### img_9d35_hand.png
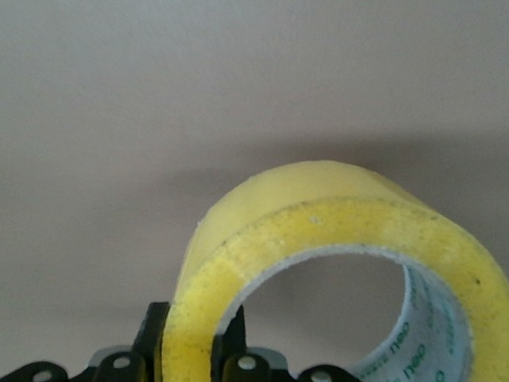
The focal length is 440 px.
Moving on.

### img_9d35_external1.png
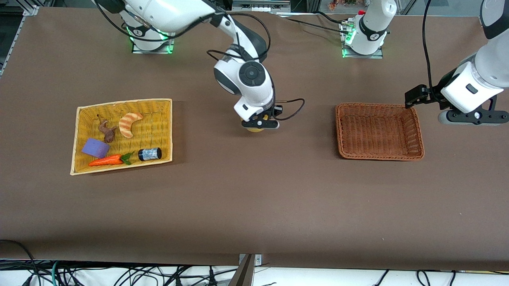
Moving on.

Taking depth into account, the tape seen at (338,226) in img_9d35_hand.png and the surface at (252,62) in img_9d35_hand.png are 0.123 metres apart.
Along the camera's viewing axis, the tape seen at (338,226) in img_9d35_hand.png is 0.126 metres out.
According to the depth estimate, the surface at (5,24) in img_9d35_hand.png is 0.221 metres from the camera.
